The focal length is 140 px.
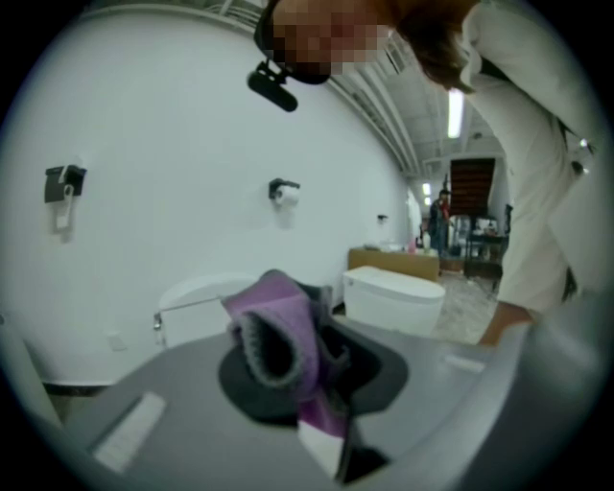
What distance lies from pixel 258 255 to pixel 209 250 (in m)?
0.257

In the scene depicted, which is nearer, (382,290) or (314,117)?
(382,290)

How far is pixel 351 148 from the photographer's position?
1.408 meters

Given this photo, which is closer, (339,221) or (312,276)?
(312,276)

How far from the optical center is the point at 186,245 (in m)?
0.523

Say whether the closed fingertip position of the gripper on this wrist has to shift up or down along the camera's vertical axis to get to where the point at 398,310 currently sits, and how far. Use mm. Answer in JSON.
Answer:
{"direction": "down", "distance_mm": 326}

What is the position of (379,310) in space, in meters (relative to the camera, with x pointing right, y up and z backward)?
(0.458, -0.412, -0.820)

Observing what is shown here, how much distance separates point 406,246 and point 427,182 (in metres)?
4.795

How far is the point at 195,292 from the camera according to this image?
0.345 meters

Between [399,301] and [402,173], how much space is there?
3.989 metres

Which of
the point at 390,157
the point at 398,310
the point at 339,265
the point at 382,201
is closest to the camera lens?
the point at 398,310

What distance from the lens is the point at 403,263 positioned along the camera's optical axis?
1.053 m

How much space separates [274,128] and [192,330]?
1099 millimetres

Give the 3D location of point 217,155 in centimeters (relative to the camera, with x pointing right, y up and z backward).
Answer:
(-44.0, 44.0, -57.1)

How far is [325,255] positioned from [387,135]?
2560 millimetres

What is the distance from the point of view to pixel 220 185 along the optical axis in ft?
1.980

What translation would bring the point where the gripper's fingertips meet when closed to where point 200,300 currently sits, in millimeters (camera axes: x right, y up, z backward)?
(-319, -108, -242)

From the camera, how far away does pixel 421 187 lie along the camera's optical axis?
415.9 centimetres

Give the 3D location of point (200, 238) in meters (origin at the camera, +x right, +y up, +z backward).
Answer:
(-0.480, 0.033, -0.565)

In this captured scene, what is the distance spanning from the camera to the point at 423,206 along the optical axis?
435.4 centimetres

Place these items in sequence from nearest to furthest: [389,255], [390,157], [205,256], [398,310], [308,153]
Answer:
[205,256], [398,310], [308,153], [389,255], [390,157]

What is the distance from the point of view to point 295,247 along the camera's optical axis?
3.139ft

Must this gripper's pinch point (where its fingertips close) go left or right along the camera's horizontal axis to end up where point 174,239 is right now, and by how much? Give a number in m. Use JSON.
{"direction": "left", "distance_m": 0.573}

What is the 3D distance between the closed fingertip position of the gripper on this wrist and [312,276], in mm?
987

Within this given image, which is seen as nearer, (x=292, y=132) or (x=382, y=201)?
(x=292, y=132)

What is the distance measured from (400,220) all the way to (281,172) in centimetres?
327.6

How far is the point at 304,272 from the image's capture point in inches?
40.33
